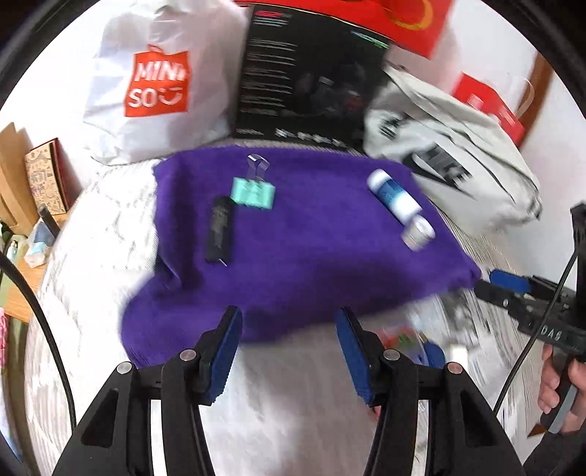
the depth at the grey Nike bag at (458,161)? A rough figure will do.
26 cm

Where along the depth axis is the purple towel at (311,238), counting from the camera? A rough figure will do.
23 cm

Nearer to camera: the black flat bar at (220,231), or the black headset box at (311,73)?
the black flat bar

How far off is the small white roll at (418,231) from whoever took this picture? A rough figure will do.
23 cm

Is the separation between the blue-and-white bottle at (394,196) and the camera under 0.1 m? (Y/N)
N

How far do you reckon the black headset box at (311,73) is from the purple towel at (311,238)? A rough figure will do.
25 cm

